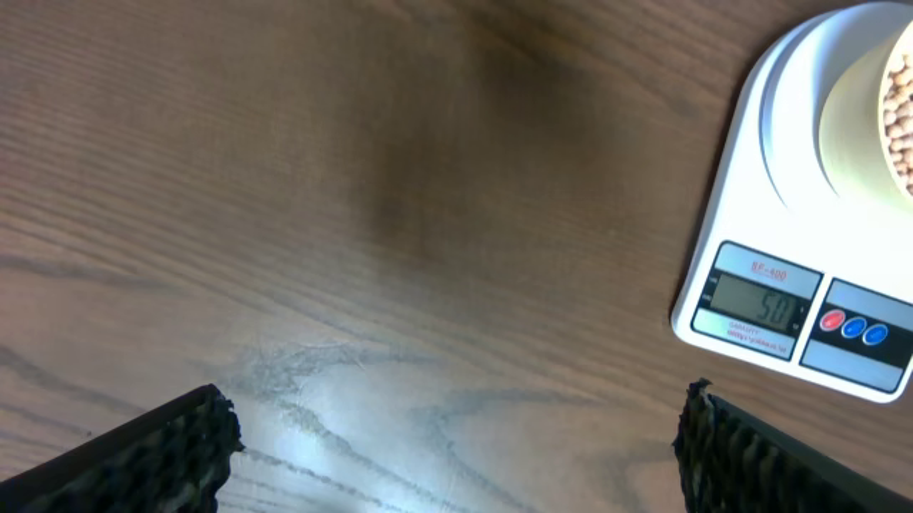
Query: Is the pale yellow bowl @ (866, 183) positioned to the left or right of the gripper in this frame?
Result: right
Query: Please report the left/right offset of the scale @ (793, 304) from the gripper. (Unit: cm) Roughly is fine.
Result: 19 right
Query: Along the direction of approach, how far does the scale @ (793, 304) lie ahead of the tips, in cm? Roughly is fine. Digits only.
Result: 16
Query: From where this photo was taken, how far away is the pale yellow bowl @ (866, 183), in cm? Roughly is fine. Digits only.
Result: 23
